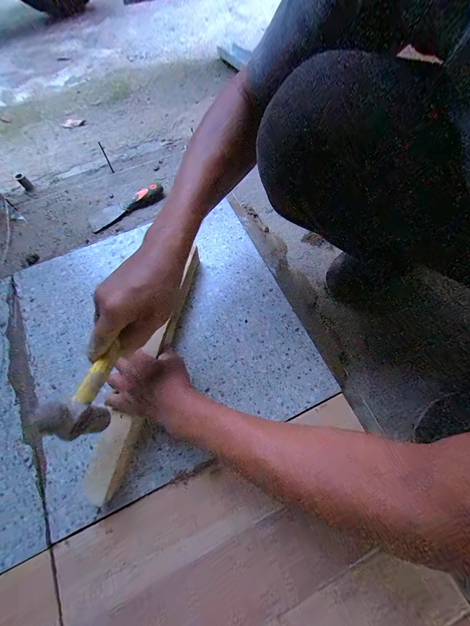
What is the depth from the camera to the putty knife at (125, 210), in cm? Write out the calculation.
Edge pixels: (90, 226), (163, 188)
Real size parallel to the image plane ≈ 21.3 cm
Size in pixels = √((163 - 90)² + (226 - 188)²) = 82 px
Focal length ≈ 240 px
Distance = focal length · real size / size in pixels = 240 · 21.3 / 82 = 62.3 cm
